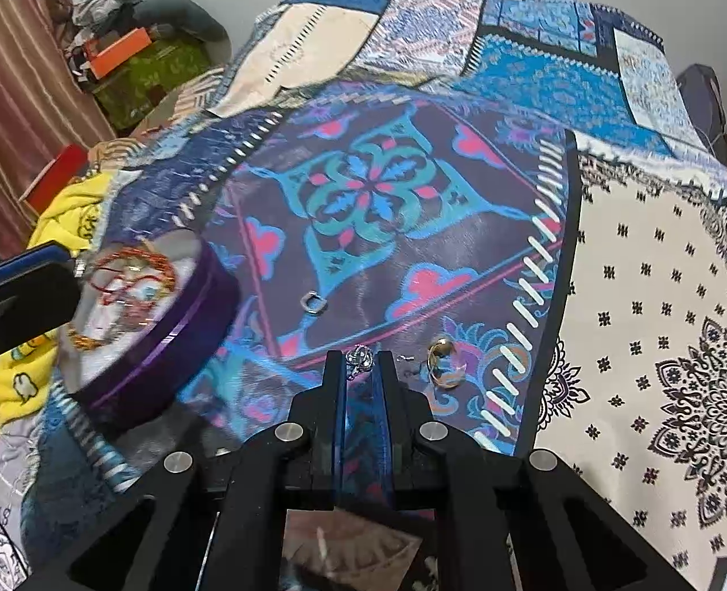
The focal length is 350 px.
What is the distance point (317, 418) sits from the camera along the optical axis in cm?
8.6

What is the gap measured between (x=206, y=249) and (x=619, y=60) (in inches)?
24.06

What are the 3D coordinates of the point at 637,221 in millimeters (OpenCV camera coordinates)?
(140, -35, 138)

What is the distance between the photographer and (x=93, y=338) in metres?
0.14

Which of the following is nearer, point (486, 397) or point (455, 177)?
point (486, 397)

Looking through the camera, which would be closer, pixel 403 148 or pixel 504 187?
pixel 504 187

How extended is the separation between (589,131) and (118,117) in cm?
186.4

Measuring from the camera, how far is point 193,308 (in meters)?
0.14

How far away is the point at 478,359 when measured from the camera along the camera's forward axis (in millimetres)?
141

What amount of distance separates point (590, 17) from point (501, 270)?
597 mm

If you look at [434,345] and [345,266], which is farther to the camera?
[345,266]

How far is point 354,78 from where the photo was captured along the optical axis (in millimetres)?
290

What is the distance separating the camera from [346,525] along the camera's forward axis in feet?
0.35

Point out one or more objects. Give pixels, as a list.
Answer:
- small square silver ring (313, 303)

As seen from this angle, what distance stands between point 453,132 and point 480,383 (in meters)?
0.14

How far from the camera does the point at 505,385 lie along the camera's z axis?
5.33 inches

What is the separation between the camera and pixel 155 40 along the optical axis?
1.02m

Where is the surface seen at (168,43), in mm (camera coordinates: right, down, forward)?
(-860, -1106, 1093)
